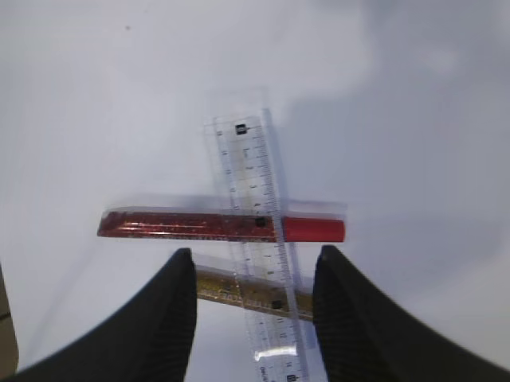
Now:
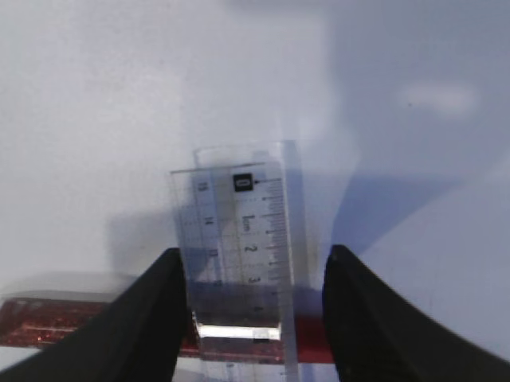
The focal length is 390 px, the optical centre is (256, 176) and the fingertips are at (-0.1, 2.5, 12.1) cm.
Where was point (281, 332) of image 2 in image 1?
[274, 227]
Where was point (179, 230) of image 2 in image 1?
[209, 159]
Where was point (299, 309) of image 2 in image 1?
[283, 212]
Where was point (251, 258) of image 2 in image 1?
[250, 173]
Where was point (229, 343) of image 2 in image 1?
[244, 228]
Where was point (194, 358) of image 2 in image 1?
[223, 240]
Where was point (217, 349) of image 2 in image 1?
[237, 232]
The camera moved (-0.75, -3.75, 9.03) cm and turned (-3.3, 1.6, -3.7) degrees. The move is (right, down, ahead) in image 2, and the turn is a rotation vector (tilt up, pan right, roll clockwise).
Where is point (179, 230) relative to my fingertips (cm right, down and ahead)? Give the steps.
Match in image 1: (209, 159)
Lens distortion: small
Corrected for the turn = (209, 159) rotated by (3.3, -1.6, 3.7) degrees = (200, 133)
Disparity in y = 133 - 230 = -97 px
Pixels from centre = 133 - 176 = -43 px
Depth = (focal length · move down - pixels from centre · move ahead) / disparity = (390 · (-3.75) - (-43) · 9.03) / (-97) = (-1462.5 - (-388.29)) / (-97) = -1074.21 / (-97) = 11.1 cm
Right of the camera = (x - centre x) · depth / focal length = (179 - 256) · 11.1 / 390 = -2.2 cm
Down from the camera = (y - centre y) · depth / focal length = (230 - 176) · 11.1 / 390 = 1.5 cm
Offset = (right, down, depth) - fingertips = (-2.2, 1.5, 11.1) - (-0.1, 2.5, 12.1) = (-2.1, -1.0, -1.0) cm
Between the fingers? maybe
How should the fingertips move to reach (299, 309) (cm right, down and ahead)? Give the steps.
Match in image 1: (283, 212)
Lens distortion: small
Corrected for the turn = (283, 212) rotated by (3.3, -1.6, 3.7) degrees = (270, 191)
Disparity in y = 191 - 309 = -118 px
Pixels from centre = 191 - 176 = 15 px
Depth = (focal length · move down - pixels from centre · move ahead) / disparity = (390 · (-3.75) - 15 · 9.03) / (-118) = (-1462.5 - 135.45) / (-118) = -1597.95 / (-118) = 13.5 cm
Right of the camera = (x - centre x) · depth / focal length = (299 - 256) · 13.5 / 390 = 1.5 cm
Down from the camera = (y - centre y) · depth / focal length = (309 - 176) · 13.5 / 390 = 4.6 cm
Offset = (right, down, depth) - fingertips = (1.5, 4.6, 13.5) - (-0.1, 2.5, 12.1) = (1.6, 2.1, 1.4) cm
Between the fingers? no
